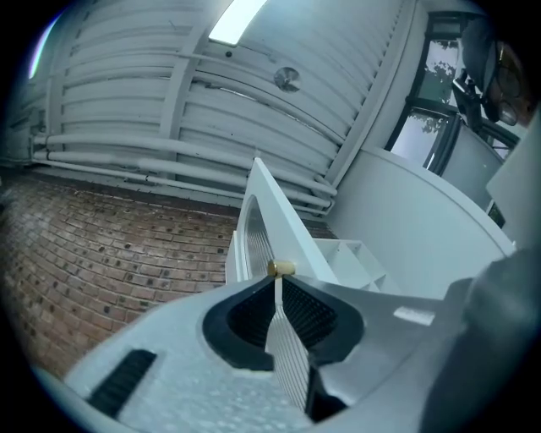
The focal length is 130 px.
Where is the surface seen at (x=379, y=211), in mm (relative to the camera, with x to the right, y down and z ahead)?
(1072, -35, 1072)

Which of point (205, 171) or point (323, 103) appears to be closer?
point (205, 171)

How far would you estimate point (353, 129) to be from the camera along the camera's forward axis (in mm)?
1253

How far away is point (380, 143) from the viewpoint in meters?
1.196

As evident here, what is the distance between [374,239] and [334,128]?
1.331 metres

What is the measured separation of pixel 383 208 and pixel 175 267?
1702 mm

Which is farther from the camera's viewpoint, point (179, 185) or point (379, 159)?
point (379, 159)

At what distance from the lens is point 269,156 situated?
4.341 ft

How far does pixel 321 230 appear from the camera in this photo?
1.468 metres

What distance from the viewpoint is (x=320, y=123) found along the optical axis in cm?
119.2

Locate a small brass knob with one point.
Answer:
(281, 268)

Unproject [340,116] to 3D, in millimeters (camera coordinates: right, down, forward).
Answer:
(792, -1169, 1176)

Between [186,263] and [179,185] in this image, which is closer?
[186,263]

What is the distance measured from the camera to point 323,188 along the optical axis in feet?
4.086

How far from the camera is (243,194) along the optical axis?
110.6 cm

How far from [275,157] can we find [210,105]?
83.3cm

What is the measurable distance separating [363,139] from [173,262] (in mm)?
2081

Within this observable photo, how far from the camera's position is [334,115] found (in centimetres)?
116.0
